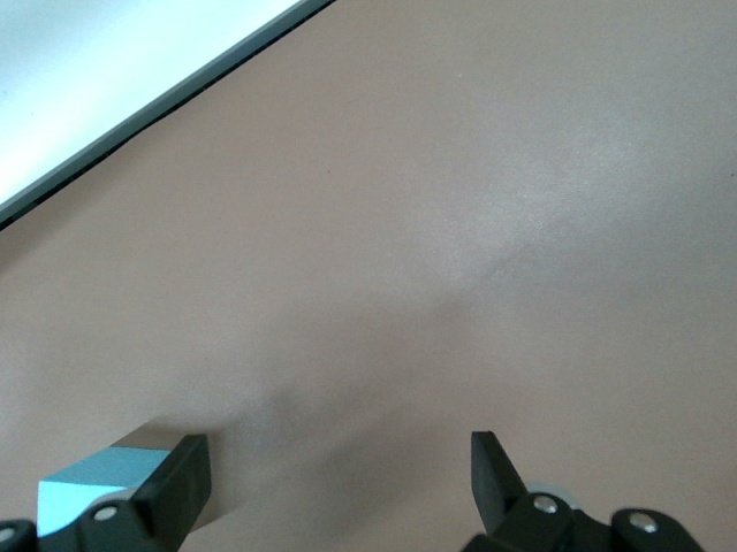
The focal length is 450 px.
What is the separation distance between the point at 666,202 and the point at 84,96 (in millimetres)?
419

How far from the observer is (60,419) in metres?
0.327

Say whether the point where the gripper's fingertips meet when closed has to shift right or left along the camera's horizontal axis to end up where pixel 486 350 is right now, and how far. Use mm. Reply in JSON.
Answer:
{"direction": "right", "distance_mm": 86}

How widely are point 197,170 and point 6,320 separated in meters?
0.187

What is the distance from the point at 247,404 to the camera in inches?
12.18

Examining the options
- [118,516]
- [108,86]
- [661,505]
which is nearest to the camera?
[118,516]

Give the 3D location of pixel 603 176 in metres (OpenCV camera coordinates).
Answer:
(0.148, -0.065, 0.282)

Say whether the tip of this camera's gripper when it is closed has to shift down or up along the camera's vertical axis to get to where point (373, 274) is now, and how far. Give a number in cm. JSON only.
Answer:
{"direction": "up", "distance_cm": 6.2}

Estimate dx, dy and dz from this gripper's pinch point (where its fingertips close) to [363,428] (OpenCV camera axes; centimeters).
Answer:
(0.6, 4.1, 13.5)

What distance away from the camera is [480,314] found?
0.291 m

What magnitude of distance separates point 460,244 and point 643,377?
142mm

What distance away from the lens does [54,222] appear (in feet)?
1.079

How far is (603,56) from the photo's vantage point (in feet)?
0.930

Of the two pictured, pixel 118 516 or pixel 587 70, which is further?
pixel 587 70

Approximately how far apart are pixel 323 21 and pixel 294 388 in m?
0.255

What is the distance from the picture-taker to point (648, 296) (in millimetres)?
277

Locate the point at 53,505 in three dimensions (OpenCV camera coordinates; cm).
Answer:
(-19.1, 13.7, 26.6)

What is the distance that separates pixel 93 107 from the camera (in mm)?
336

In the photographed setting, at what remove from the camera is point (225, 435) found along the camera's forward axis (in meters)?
0.311

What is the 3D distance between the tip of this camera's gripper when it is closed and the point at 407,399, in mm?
138

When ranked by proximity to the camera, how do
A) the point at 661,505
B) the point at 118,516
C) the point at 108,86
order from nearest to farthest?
the point at 118,516, the point at 661,505, the point at 108,86

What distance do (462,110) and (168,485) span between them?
0.879 feet

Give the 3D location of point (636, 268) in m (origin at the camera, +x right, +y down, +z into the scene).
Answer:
(0.167, -0.006, 0.279)

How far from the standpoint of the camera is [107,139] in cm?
33.3

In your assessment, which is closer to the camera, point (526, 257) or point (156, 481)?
point (156, 481)

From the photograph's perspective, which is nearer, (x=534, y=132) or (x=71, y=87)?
(x=534, y=132)

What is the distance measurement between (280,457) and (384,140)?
0.747 feet
